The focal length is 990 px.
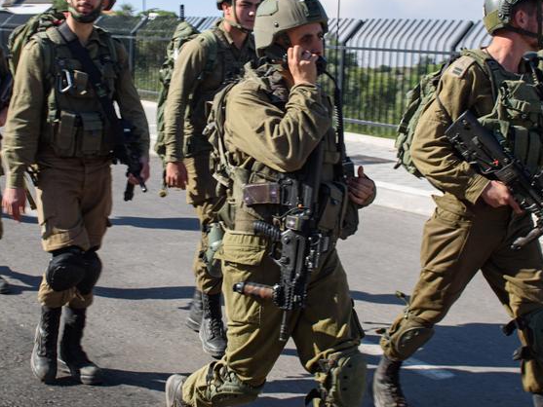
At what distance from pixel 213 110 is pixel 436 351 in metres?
2.34

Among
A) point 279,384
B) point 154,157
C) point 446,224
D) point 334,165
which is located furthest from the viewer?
point 154,157

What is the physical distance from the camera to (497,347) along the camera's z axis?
5504 mm

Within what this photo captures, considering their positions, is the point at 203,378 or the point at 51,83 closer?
the point at 203,378

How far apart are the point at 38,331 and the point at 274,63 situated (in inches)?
84.5

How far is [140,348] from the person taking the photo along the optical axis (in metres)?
5.48

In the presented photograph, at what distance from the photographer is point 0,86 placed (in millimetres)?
7278

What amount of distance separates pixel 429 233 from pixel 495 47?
0.85 metres

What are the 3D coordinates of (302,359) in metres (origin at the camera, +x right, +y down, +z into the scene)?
(0.11, 0.57, 3.60)

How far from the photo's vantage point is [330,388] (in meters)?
3.39

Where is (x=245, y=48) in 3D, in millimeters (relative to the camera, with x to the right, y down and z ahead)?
(-148, -887, 5645)

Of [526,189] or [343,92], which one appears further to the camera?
[343,92]

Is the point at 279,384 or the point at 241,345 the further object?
the point at 279,384

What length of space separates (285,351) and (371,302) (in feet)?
3.92

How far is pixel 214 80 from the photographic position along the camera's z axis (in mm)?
5541

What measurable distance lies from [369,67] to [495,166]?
1157cm

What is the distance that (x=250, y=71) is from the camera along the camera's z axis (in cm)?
356

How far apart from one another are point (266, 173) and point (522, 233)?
4.12 ft

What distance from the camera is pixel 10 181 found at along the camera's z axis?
4750 millimetres

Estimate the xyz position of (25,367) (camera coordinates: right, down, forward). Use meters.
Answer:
(-1.22, 0.82, 5.12)

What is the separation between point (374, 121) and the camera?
15.9 metres

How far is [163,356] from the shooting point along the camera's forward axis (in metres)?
5.33

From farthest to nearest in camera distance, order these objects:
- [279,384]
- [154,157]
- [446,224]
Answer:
[154,157] → [279,384] → [446,224]
